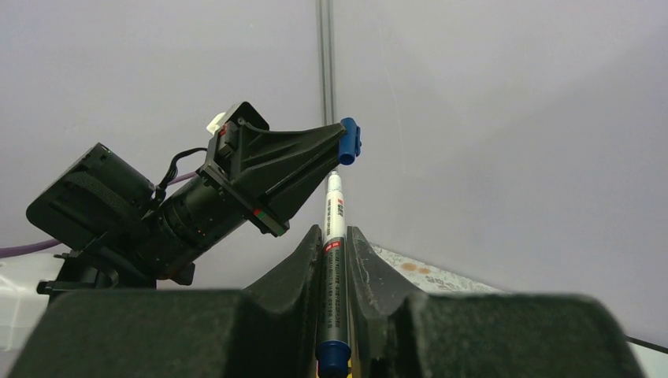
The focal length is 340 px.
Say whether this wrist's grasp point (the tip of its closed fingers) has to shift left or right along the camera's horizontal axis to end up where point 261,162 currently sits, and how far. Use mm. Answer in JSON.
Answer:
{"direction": "left", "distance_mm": 56}

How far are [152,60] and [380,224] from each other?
0.656 metres

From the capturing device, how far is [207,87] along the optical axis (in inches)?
26.65

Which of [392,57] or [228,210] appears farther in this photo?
[392,57]

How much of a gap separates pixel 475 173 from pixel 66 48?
0.761 meters

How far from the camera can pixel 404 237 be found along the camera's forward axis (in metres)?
0.909

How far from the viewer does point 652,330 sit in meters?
0.601

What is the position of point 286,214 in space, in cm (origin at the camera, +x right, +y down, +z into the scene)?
(-3.9, 1.6, 26.0)

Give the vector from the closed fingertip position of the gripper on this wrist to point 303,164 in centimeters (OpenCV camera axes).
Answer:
(-2.3, -3.8, 9.0)

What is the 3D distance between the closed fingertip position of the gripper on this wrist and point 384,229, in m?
0.814

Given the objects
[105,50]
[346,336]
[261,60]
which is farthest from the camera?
[261,60]

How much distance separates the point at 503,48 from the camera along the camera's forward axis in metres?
0.633

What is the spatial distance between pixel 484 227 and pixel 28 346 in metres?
0.807

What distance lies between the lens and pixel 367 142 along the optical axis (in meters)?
0.902

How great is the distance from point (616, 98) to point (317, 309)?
26.12 inches

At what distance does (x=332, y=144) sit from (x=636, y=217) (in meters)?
0.615

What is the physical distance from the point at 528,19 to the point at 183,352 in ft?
2.433

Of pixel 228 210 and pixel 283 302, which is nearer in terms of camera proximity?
pixel 283 302

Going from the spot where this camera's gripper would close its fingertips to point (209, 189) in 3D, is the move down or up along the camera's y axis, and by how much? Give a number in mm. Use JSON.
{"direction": "up", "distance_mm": 21}

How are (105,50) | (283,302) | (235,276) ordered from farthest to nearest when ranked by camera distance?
(235,276) → (105,50) → (283,302)

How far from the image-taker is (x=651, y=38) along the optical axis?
50.5 cm

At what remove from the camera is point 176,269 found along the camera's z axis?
294 millimetres

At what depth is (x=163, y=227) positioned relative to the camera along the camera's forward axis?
0.895ft

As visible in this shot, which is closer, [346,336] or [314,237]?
[346,336]

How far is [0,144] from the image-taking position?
46.9cm

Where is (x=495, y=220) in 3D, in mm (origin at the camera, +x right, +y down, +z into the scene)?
(341, 60, 734)

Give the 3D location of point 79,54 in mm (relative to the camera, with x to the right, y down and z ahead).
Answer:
(-395, -212, 516)
